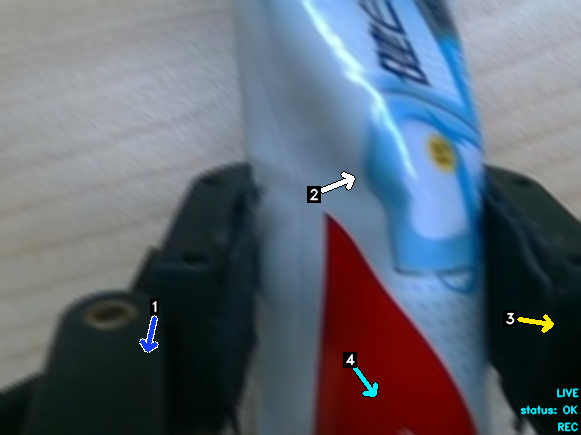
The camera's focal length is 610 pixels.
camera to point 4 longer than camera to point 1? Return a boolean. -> True
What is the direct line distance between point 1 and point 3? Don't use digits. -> Four centimetres.
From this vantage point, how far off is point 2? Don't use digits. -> Eight centimetres.
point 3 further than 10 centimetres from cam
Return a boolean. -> False
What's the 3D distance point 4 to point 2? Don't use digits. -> Three centimetres.
